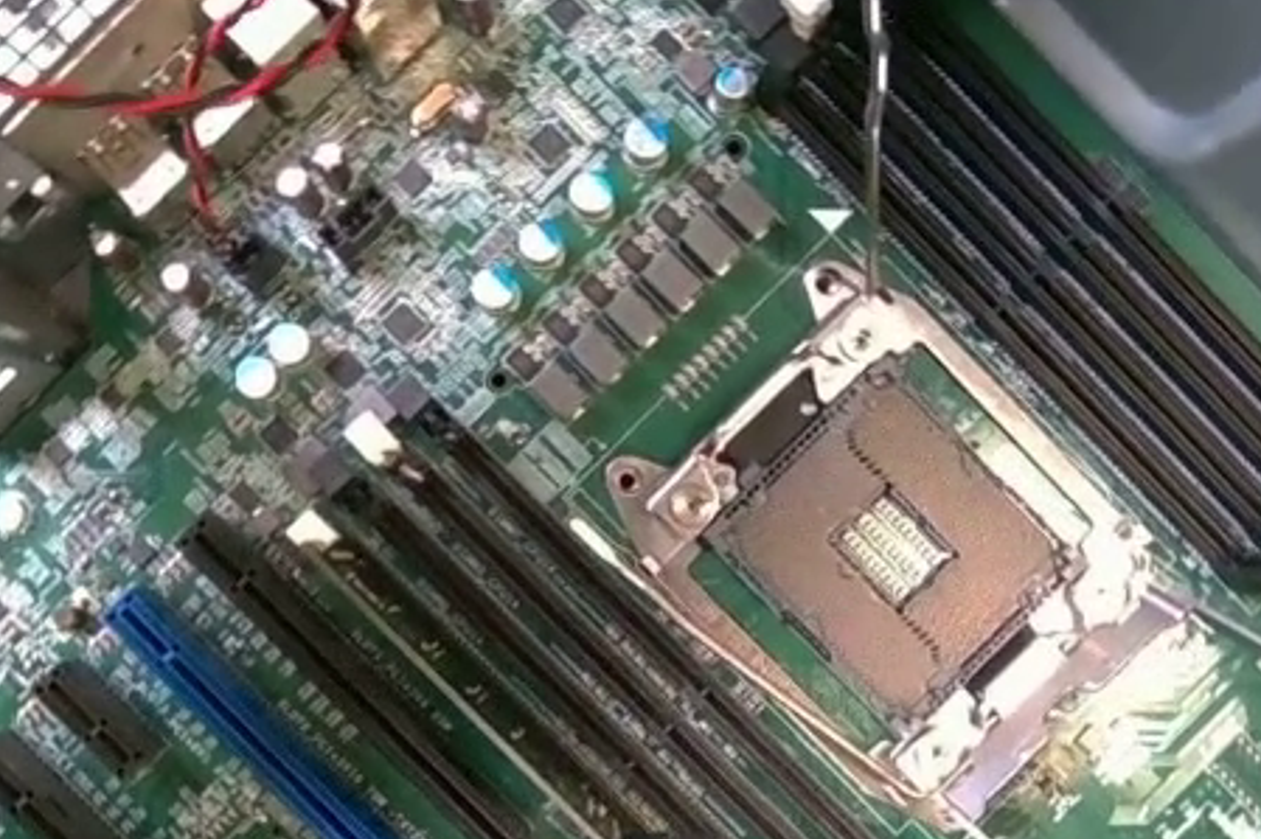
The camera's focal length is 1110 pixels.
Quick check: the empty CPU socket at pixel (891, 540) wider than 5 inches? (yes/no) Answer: no
